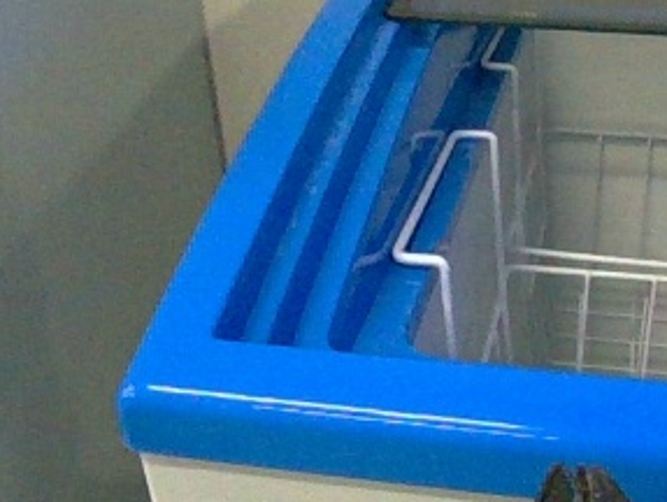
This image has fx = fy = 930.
- Is pixel 612,159 less than 130cm away from where the picture was taken? Yes or no?
- Yes.
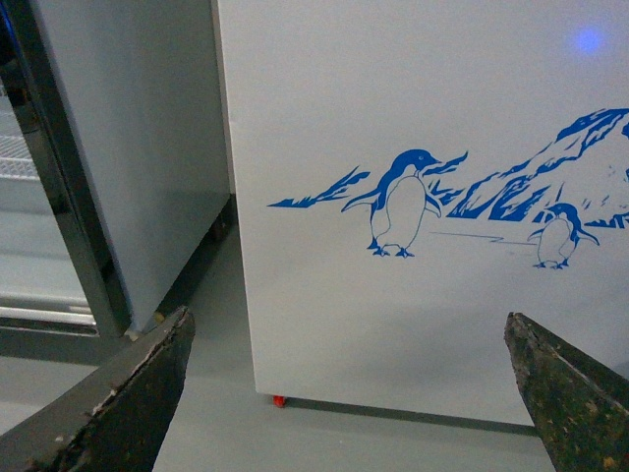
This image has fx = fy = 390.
- Is pixel 96,385 less than 10cm away from where the picture was taken? Yes or no?
- Yes.
